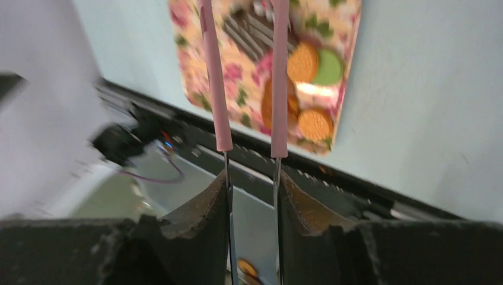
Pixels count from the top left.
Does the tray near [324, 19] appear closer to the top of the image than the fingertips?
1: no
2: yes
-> 2: yes
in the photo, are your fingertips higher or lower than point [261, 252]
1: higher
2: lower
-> 1: higher
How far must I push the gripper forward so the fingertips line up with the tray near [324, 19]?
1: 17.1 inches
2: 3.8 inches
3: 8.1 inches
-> 3: 8.1 inches
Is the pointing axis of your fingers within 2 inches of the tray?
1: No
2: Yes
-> 1: No
